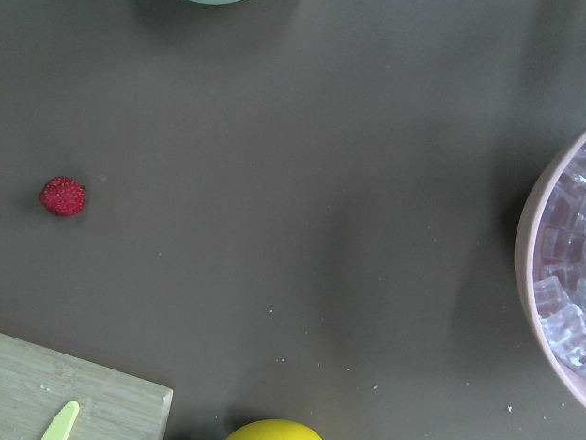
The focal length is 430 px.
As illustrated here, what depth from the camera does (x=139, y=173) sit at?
35.0 cm

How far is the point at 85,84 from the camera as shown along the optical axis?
35.1 centimetres

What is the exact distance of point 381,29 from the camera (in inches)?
12.46

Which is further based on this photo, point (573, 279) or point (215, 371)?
point (215, 371)

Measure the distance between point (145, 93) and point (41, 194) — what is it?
11.0 centimetres

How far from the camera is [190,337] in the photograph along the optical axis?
353 millimetres

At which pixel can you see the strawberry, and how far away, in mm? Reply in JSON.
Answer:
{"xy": [64, 196], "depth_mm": 335}

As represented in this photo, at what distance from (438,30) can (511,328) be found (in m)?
0.22

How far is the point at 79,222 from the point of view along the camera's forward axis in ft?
1.18

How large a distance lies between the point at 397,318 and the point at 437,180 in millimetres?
108

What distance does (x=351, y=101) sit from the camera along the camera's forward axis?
12.71 inches

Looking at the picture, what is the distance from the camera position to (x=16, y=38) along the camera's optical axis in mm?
358

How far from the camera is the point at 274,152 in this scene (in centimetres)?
33.4

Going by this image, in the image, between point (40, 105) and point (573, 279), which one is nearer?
point (573, 279)

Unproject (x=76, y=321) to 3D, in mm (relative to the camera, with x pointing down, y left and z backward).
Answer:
(85, 182, -366)

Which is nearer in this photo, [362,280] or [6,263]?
[362,280]

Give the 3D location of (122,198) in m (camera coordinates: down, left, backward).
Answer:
(-0.017, 0.138, -0.353)

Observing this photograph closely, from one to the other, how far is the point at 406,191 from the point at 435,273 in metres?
0.07
